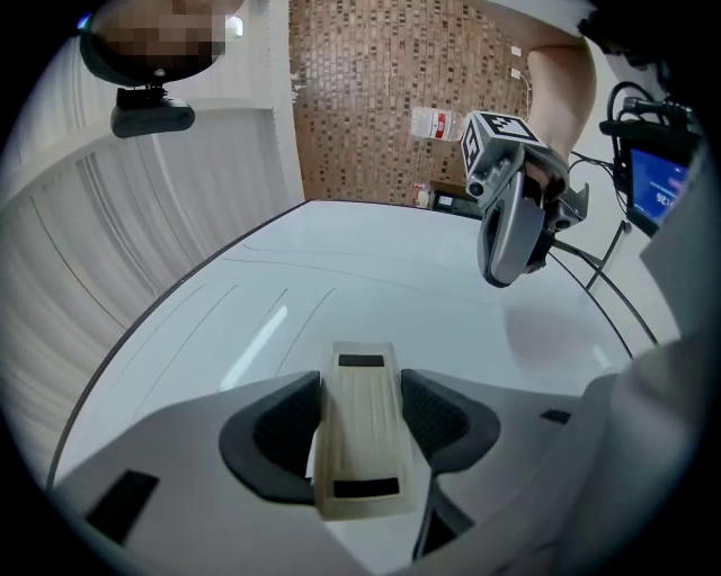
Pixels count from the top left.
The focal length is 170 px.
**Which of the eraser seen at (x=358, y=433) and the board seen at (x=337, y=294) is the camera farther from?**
The board.

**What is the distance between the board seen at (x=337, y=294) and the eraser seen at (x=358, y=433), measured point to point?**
17.1 centimeters.

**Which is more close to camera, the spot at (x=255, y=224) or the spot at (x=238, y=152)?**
The spot at (x=238, y=152).

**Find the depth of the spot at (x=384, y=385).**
9.7 centimeters.

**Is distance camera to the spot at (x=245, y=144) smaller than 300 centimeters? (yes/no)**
Yes.

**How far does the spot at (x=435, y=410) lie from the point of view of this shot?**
6.1 centimeters.

